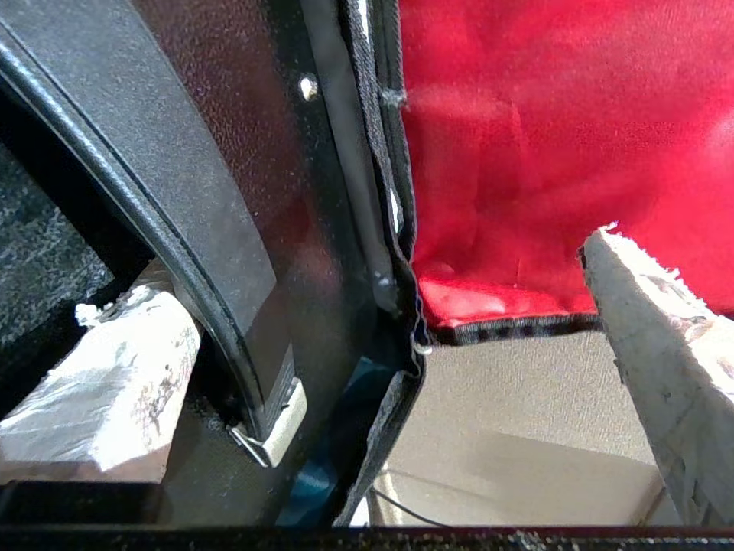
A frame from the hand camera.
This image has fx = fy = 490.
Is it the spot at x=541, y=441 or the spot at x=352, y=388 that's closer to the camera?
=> The spot at x=352, y=388
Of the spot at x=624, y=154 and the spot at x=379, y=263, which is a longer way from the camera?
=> The spot at x=379, y=263
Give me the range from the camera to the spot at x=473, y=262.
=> 9.3 inches
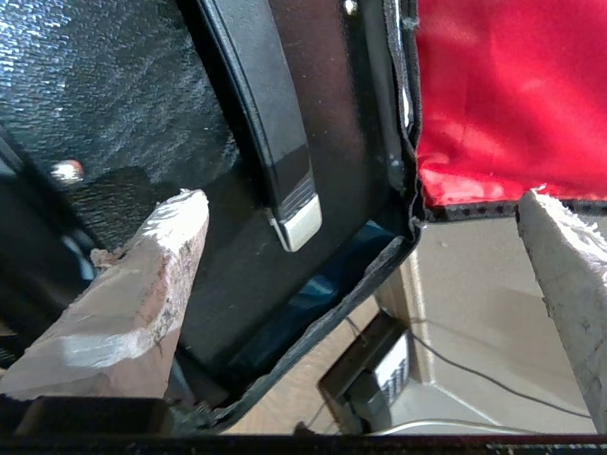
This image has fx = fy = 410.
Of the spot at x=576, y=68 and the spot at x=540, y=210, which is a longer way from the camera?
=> The spot at x=576, y=68
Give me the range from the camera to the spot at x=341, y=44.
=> 8.7 inches
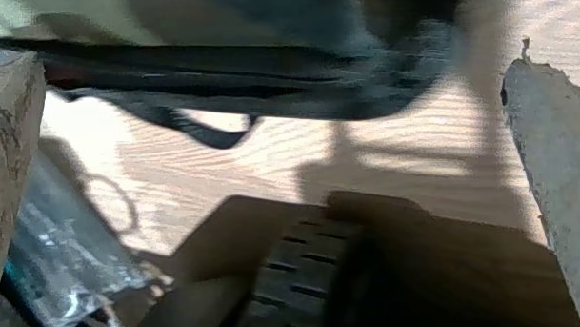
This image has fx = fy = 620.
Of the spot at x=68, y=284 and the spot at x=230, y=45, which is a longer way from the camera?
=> The spot at x=68, y=284
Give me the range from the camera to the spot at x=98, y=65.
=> 10.1 inches
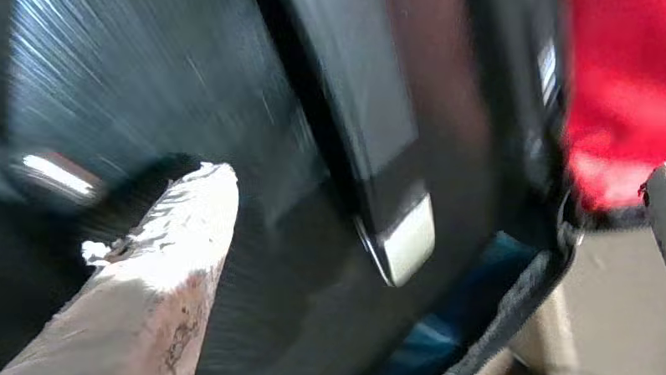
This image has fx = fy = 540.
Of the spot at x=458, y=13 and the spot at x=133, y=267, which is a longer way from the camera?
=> The spot at x=458, y=13
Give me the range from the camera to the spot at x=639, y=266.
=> 15.4 inches
